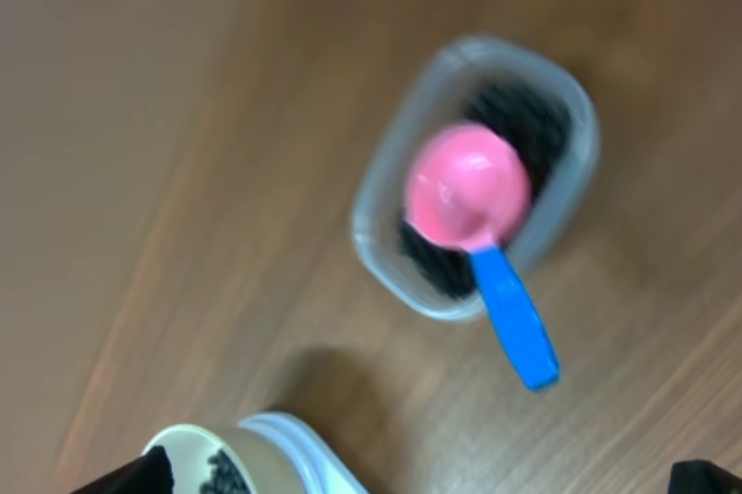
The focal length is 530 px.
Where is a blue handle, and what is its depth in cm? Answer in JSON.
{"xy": [520, 331], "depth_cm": 27.7}
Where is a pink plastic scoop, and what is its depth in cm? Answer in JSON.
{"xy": [467, 200], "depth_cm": 32.3}
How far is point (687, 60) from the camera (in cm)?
31.4
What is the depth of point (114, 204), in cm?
54.5
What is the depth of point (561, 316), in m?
0.353
